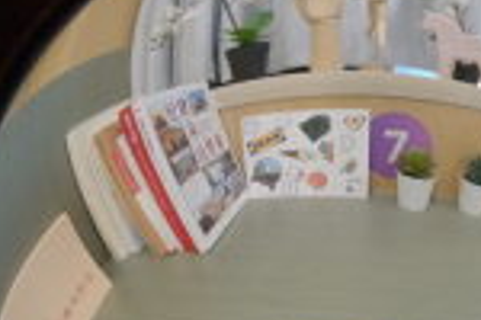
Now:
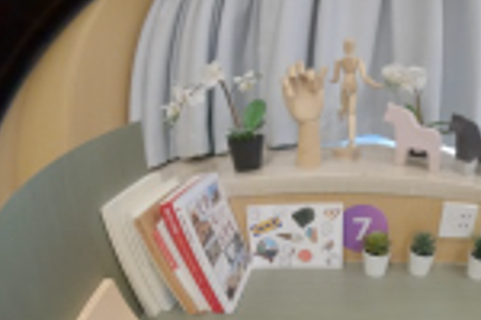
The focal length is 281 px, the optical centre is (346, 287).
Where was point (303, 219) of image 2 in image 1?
[314, 130]
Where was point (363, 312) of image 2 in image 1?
[396, 254]
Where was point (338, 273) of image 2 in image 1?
[362, 204]
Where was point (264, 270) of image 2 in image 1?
[263, 200]
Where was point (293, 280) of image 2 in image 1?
[298, 211]
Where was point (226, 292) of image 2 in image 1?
[199, 223]
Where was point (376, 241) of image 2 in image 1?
[415, 160]
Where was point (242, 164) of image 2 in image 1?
[240, 74]
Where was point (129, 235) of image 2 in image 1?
[93, 159]
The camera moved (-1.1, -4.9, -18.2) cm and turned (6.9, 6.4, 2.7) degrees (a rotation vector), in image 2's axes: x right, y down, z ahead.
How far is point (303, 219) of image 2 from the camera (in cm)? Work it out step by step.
In image 1: (314, 130)
Lens distortion: too large to triangulate
Depth by eye ≈ 59.6 cm
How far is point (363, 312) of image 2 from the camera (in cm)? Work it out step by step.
In image 1: (396, 254)
Lens distortion: small
Without the rotation = (396, 254) rotated by (-6.9, -6.4, -2.7) degrees = (363, 287)
Shift in y = 287 - 312 = -25 px
Pixels from centre = 287 - 287 = 0 px
Depth = (focal length · move down - pixels from centre · move ahead) / shift = (281 · (-4.9) - 0 · (-18.2)) / (-25) = (-1376.9 - 0) / (-25) = -1376.9 / (-25) = 55.1 cm
